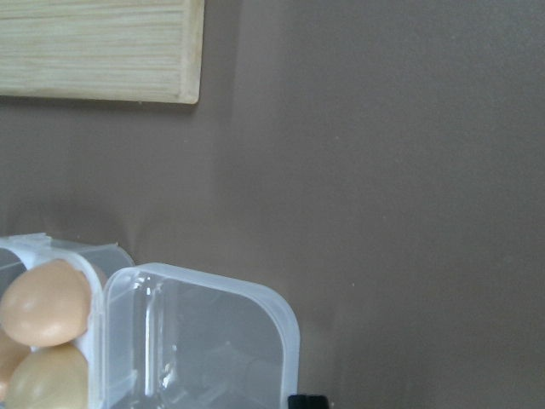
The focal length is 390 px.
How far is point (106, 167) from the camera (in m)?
0.236
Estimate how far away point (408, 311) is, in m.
0.184
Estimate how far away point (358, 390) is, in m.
0.195
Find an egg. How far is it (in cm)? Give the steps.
Position in the image: (46, 304)
Endpoints: (45, 263), (45, 346)
Size in pixels = 346 - 263 = 83 px
Actual size ≈ 4.1 cm
Distance from the camera = focal length * actual size / size in pixels = 390 * 4.1 / 83 = 19.3 cm
